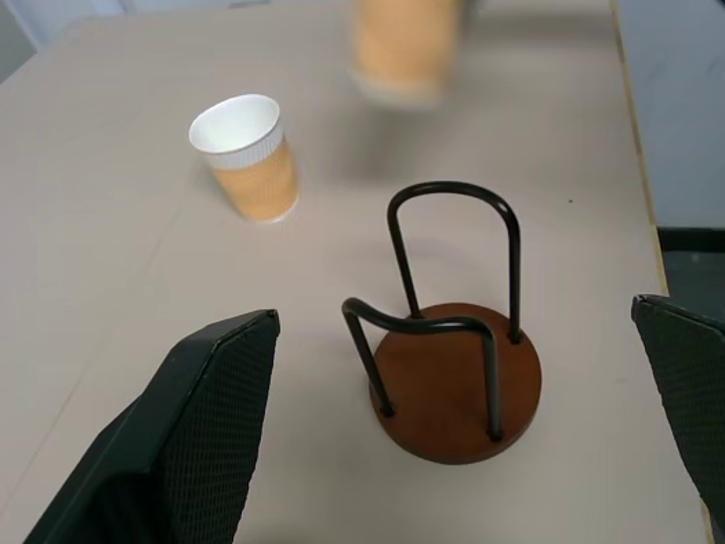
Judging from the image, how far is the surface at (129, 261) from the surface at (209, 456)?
Estimated: 40.3 cm.
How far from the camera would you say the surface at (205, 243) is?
43.6 cm from the camera.
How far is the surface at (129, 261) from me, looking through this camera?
It's about 44.0 cm away.
